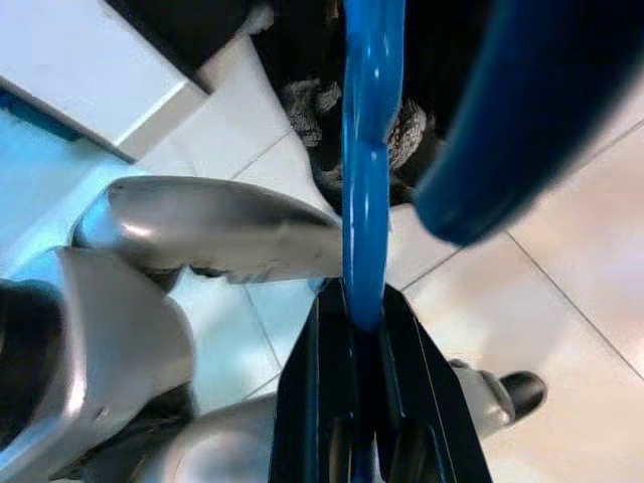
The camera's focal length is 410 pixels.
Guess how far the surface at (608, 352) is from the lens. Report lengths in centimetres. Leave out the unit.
60.8

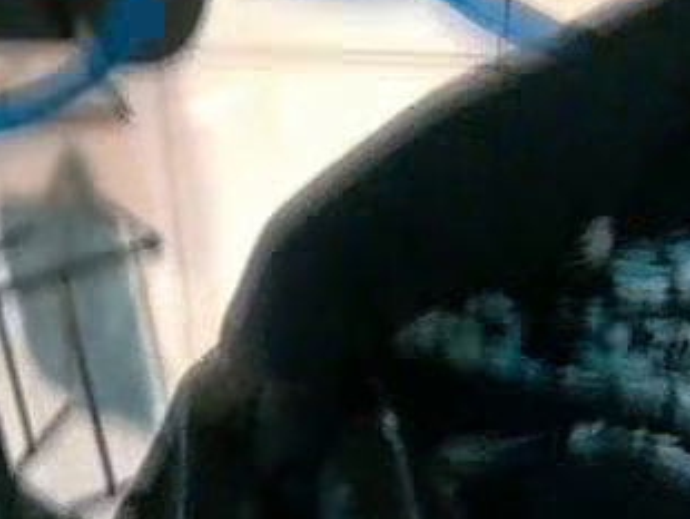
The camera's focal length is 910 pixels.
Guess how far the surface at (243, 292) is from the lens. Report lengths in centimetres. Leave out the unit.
9.4

